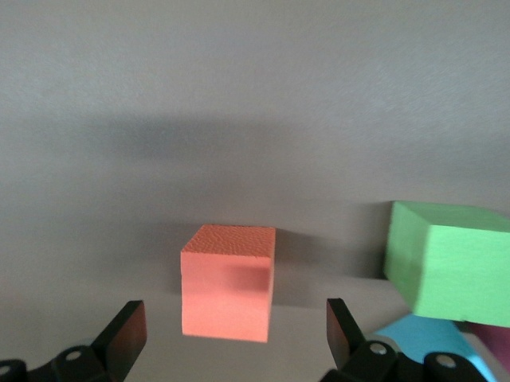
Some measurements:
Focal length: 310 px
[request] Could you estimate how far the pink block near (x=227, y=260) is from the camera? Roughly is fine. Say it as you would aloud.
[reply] Eighteen centimetres.
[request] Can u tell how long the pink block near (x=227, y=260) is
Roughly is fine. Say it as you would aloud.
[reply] Eight centimetres.
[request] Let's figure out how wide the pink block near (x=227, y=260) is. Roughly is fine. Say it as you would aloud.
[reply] Six centimetres.
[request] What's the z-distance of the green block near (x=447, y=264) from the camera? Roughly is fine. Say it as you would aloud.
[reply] Eighteen centimetres.
